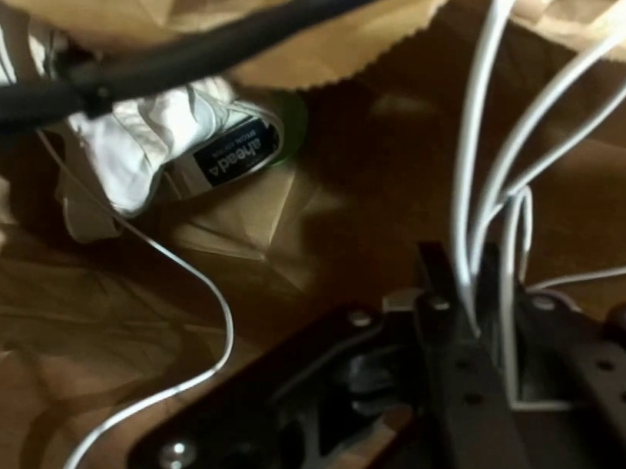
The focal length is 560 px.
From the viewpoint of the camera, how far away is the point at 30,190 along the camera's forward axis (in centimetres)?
36.5

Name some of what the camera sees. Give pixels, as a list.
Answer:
- thin white cable (470,128)

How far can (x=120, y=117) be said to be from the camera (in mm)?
329

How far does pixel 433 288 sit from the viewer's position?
13.7cm

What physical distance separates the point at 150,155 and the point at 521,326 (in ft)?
0.867

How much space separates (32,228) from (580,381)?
0.359 m

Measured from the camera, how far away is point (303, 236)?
1.440 feet

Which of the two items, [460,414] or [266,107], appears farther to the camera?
[266,107]

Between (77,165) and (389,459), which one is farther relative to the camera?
(77,165)

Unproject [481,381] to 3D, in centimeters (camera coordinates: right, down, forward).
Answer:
(2.8, 2.5, 9.2)

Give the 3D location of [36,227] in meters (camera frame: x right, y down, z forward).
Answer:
(-0.174, -0.004, 0.374)

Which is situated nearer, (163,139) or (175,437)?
(175,437)

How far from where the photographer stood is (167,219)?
415 millimetres

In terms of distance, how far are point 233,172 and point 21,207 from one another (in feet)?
0.429

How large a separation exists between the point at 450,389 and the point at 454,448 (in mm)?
17

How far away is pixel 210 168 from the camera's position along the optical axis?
368 millimetres

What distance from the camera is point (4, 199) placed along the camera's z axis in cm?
36.2

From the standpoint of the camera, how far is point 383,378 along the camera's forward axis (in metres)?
0.121
